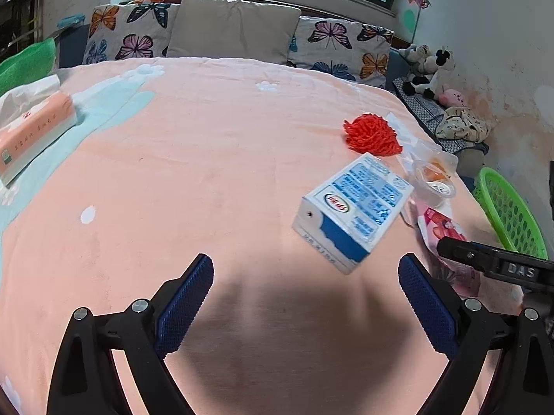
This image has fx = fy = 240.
The milk carton at <346, 215> and the green basket at <509, 215> sit about 52 centimetres from each other.
Of the pink blanket at <290, 343> and the green basket at <509, 215>, the more distant from the viewpoint is the green basket.
A grasp on the milk carton at <346, 215> requires a jaw opening of about 6 centimetres.
In camera coordinates, the milk carton at <346, 215> has a depth of 17 centimetres.
